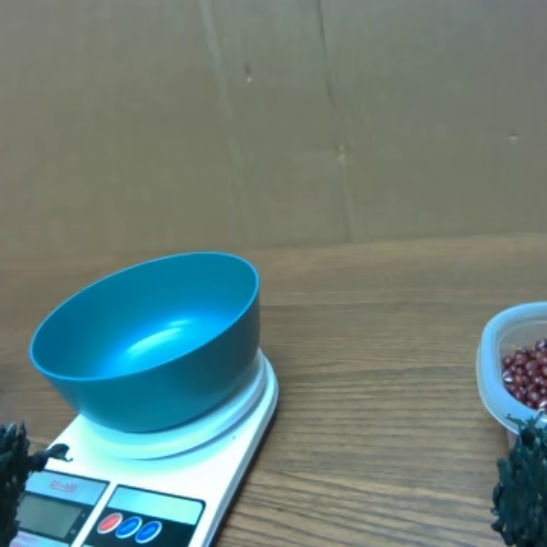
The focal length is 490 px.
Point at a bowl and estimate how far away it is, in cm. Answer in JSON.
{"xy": [143, 348], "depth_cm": 41.9}
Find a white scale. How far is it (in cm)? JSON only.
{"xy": [143, 488], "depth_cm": 30.9}
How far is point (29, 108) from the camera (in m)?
0.716
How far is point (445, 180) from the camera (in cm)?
57.3
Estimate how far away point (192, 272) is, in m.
0.423
